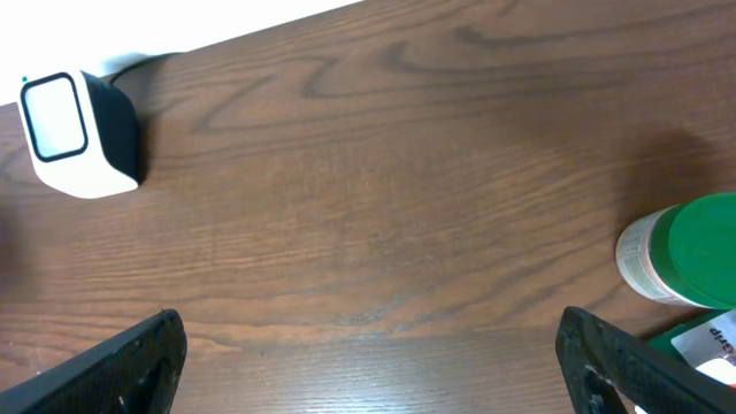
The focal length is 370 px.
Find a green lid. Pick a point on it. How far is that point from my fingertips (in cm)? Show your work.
Where the fingertips would meet: at (363, 342), depth ≈ 9.5 cm
Green lid: at (694, 234), depth ≈ 21.7 cm
Forward = object depth − fingertip depth = 21.7 − 9.5 = 12.2 cm
Right of the fingertips ≈ 19.3 cm
Down from the fingertips ≈ -1.8 cm
Distance = √(forward² + right² + down²) = √(12.2² + 19.3² + (-1.8)²) = 22.9 cm
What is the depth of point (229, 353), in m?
0.361
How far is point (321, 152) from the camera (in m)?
0.383
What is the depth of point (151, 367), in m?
0.084
